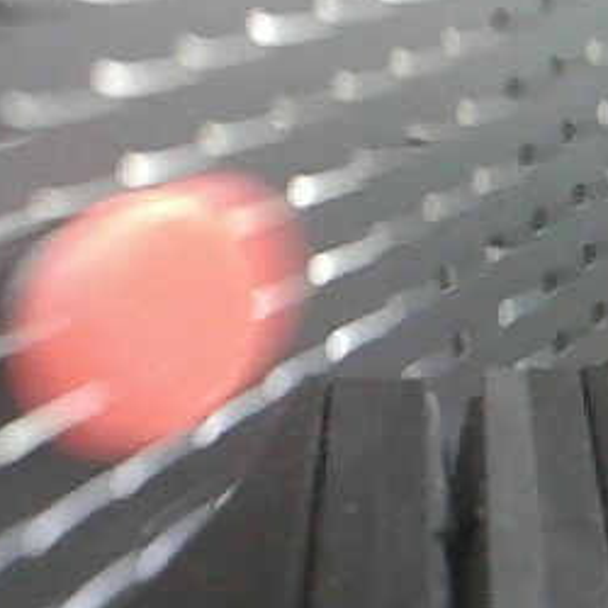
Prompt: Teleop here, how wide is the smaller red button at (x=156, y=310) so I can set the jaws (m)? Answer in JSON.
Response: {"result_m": 0.038}

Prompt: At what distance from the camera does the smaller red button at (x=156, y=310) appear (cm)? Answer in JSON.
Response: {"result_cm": 18.5}

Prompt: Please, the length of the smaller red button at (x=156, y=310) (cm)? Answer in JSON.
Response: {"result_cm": 5.8}

